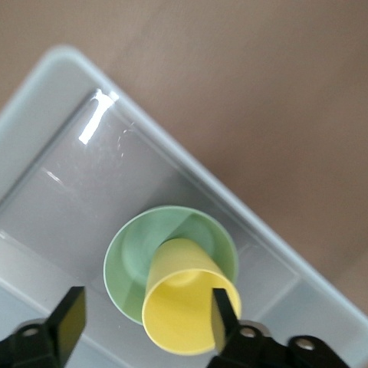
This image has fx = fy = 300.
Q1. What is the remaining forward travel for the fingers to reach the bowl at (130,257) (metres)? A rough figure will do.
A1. Still 0.14 m.

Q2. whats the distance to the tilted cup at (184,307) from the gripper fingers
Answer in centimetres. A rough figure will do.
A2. I'd put it at 12 cm.

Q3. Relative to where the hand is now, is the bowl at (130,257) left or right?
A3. That's left.

